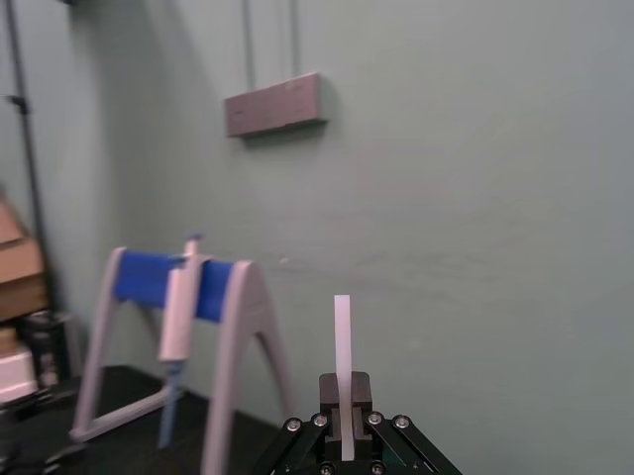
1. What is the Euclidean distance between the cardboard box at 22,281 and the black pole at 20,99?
90.0 cm
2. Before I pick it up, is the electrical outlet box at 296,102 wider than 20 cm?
no
